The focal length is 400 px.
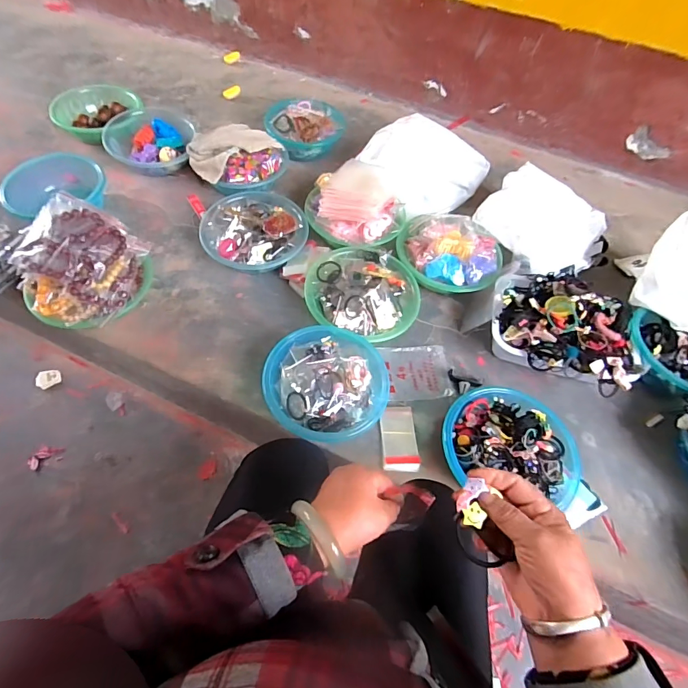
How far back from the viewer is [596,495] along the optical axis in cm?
74.2

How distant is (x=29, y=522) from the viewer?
741mm

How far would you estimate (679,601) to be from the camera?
674 mm

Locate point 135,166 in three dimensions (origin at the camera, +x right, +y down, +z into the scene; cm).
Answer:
(-54.5, -46.1, 101.9)

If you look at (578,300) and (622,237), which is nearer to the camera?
(578,300)

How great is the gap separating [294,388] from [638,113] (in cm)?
126.9

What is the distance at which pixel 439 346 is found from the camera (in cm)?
87.5

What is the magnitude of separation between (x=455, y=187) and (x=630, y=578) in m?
0.945

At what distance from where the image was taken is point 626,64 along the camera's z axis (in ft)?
3.710

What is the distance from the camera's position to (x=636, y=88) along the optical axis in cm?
116.0

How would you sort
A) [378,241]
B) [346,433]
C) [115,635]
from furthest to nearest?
[378,241], [346,433], [115,635]

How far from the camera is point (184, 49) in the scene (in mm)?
1435

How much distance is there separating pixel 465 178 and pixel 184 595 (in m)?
1.162

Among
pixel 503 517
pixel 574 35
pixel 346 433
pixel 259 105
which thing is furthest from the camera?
pixel 259 105

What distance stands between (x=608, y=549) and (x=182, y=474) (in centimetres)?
81.1

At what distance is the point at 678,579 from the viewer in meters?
0.695

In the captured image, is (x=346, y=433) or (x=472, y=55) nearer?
(x=346, y=433)

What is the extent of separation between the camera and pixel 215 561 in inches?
12.09

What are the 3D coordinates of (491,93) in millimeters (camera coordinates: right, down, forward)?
(449, -770, 1273)

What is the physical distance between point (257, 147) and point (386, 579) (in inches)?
38.00

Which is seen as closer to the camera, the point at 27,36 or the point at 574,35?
the point at 574,35

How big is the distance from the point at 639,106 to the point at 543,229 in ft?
1.730

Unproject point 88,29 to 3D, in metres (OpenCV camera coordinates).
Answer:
(-0.949, -1.162, 1.438)
